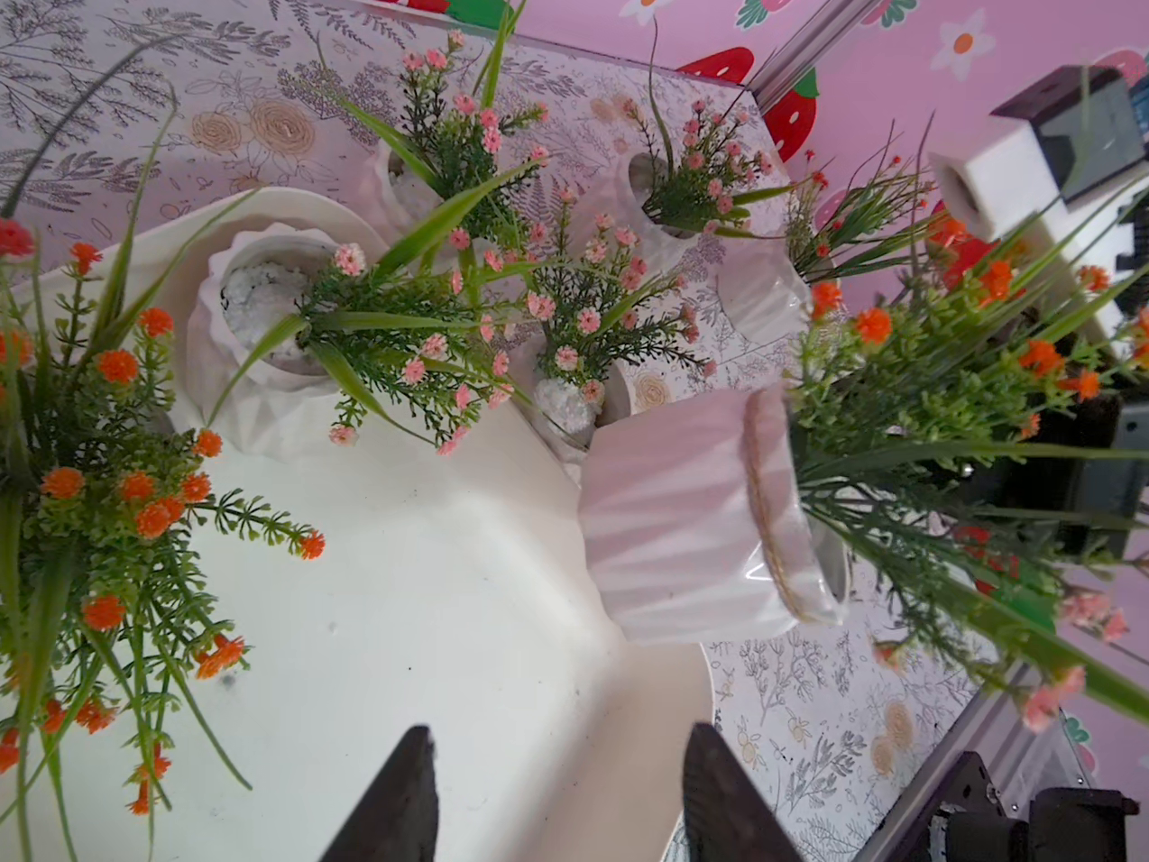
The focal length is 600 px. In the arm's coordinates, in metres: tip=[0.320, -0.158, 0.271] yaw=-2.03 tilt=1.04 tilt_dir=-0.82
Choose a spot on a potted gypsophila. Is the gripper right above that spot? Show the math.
Potted gypsophila: at (33, 617)
Where the gripper would land: (298, 735)
Offset right in the picture ≈ -0.091 m
Offset up in the picture ≈ 0.026 m
Picture right, in the arm's axes = (cos(yaw), sin(yaw)) = (cos(-2.03), sin(-2.03)) = (-0.443, -0.896)
Picture up, in the arm's axes = (-sin(yaw), cos(yaw)) = (0.896, -0.443)
Move = offset right × picture right + offset up × picture up = -0.091 × (-0.443, -0.896) + 0.026 × (0.896, -0.443) = (0.064, 0.070) m
Target = tip + move = (0.320, -0.158) + (0.064, 0.070) = (0.384, -0.088) m
Length of the move = √(0.064² + 0.070²) = 0.095 m
Lined up (within 0.02 m)? 0.095 ≥ 0.02, so no
